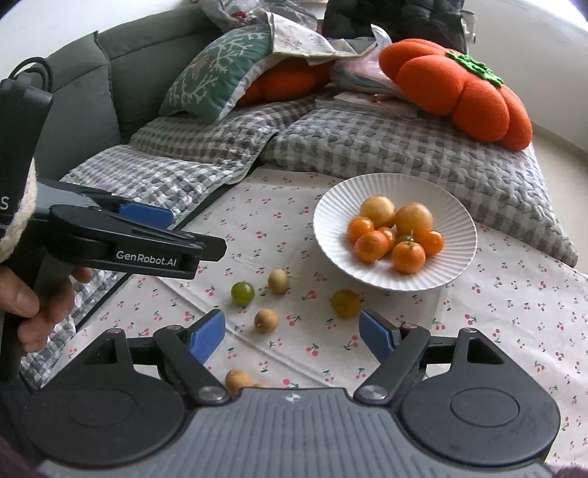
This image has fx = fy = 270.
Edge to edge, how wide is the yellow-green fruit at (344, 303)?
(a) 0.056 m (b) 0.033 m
(b) 0.033 m
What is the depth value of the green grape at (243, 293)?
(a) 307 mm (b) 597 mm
(a) 307 mm
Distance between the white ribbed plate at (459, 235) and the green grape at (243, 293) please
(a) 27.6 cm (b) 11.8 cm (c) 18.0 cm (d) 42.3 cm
(a) 27.6 cm
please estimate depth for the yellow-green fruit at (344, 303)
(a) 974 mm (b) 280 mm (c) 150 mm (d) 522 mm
(b) 280 mm
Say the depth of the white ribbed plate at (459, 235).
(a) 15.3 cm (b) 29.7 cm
(b) 29.7 cm
